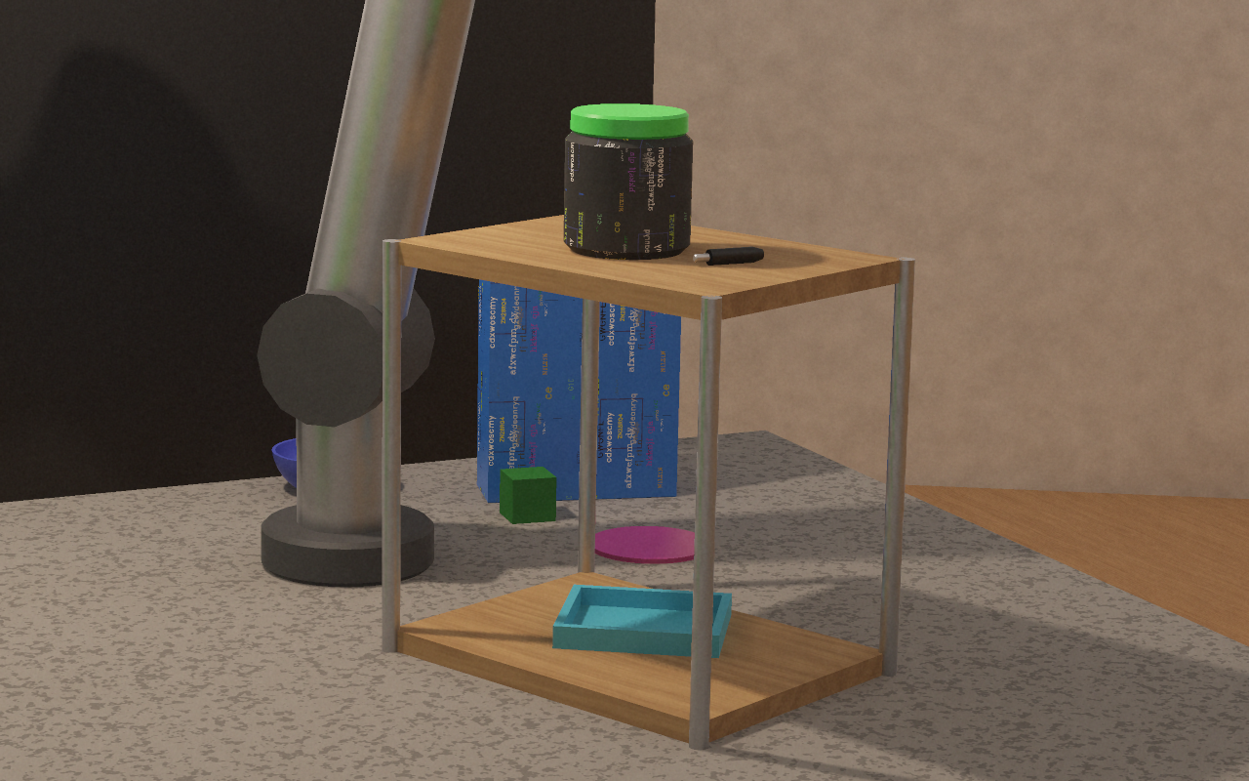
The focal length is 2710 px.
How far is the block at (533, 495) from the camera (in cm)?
231.6
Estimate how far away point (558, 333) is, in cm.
230.7
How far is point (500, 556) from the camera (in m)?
2.166
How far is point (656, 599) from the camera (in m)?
1.972
